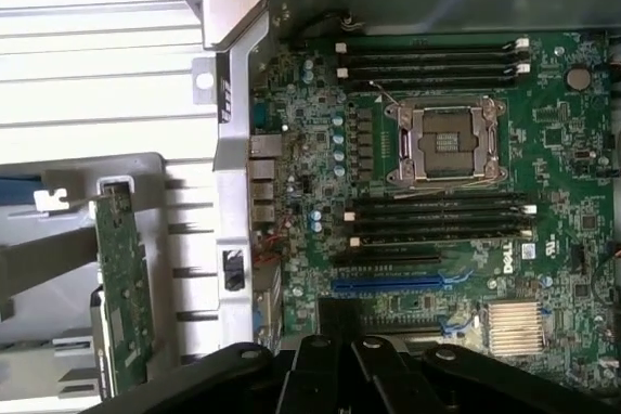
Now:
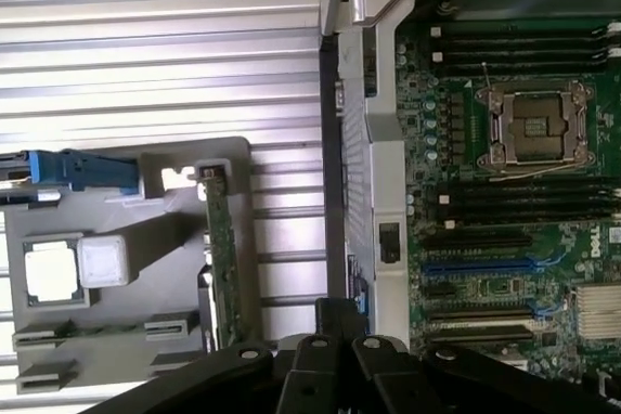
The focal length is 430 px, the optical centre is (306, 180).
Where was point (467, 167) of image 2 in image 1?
[377, 183]
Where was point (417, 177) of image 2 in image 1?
[326, 193]
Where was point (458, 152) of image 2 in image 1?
[368, 168]
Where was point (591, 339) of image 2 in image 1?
[502, 356]
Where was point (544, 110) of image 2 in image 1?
[455, 125]
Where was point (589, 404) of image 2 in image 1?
on the gripper
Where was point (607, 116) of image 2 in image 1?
[519, 131]
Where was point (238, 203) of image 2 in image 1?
[152, 218]
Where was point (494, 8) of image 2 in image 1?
[401, 23]
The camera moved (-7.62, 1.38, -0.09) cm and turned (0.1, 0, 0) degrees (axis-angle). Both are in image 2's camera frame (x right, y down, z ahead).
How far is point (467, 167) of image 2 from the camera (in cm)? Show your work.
Same point in image 1: (377, 183)
Lens distortion: small
With the camera's turn undone = (377, 183) rotated by (-0.1, 0, 0) degrees = (377, 184)
Parallax in x = 377 - 467 = -90 px
Pixels from centre = 377 - 306 = 71 px
Depth = (focal length * move right - pixels from centre * move ahead) / parallax = (430 * (-7.62) - 71 * (-0.09)) / (-90) = (-3276.6 - (-6.39)) / (-90) = -3270.21 / (-90) = 36.3 cm
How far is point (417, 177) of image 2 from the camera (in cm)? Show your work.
Same point in image 1: (326, 193)
Lens distortion: small
With the camera's turn undone = (326, 193) rotated by (-0.1, 0, 0) degrees = (326, 194)
Parallax in x = 326 - 417 = -91 px
Pixels from centre = 326 - 306 = 20 px
Depth = (focal length * move right - pixels from centre * move ahead) / parallax = (430 * (-7.62) - 20 * (-0.09)) / (-91) = (-3276.6 - (-1.8)) / (-91) = -3274.8 / (-91) = 36.0 cm
